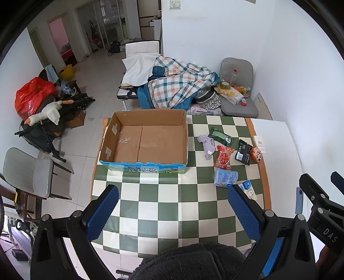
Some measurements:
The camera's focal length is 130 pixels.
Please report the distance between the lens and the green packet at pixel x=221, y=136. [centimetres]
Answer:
It's 59 centimetres away.
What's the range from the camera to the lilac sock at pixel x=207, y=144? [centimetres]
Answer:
Around 57 centimetres.
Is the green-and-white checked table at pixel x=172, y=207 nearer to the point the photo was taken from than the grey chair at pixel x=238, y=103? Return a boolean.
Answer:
true
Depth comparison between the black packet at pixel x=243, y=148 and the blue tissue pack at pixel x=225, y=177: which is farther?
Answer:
Farther: the black packet
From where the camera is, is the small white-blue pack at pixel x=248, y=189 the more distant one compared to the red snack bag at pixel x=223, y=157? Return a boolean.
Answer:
false
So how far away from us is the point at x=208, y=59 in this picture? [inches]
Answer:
It's 42 inches away.
